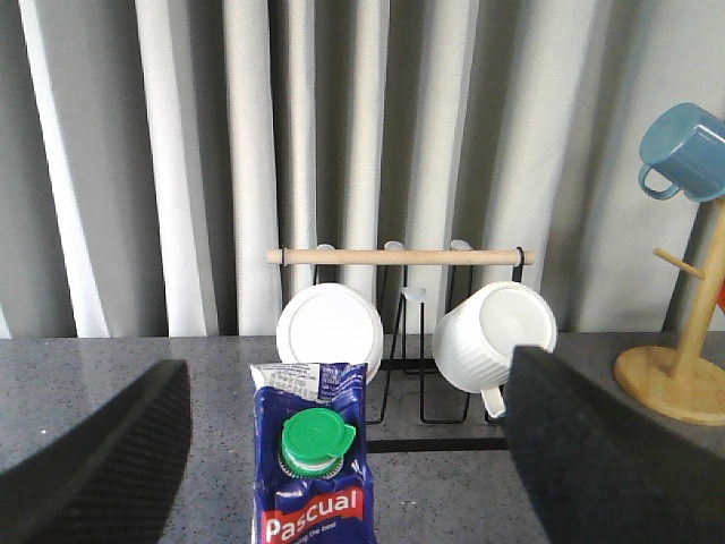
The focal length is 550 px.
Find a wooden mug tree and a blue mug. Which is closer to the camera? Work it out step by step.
Wooden mug tree: pixel (671, 380), depth ~ 61.6 cm
Blue mug: pixel (683, 144), depth ~ 49.5 cm
Depths: 49.5 < 61.6
Answer: blue mug
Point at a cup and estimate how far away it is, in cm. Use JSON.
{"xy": [504, 316], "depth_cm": 45.6}
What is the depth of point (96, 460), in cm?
7.3
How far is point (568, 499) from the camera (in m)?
0.09
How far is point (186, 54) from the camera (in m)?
0.55
